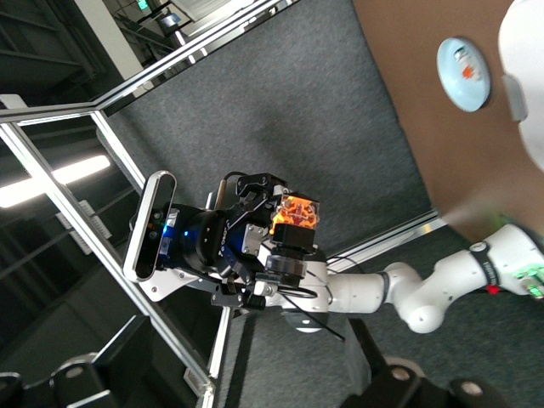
- Forward distance along the tool axis, fingertips to the held switch seen at (294, 217)? Report lengths in cm. Round it.
- 14 cm
- Please give the horizontal and the vertical move that line up the jaws with the held switch seen at (294, 217). Report lengths in cm. Round it.
- Right: 3 cm; up: 3 cm
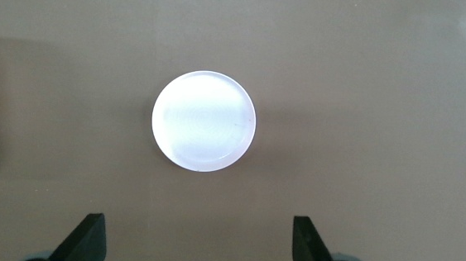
- Forward distance along the tool axis, fingertips to the pink plate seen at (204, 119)? Report lengths in cm. Round it.
- 43 cm
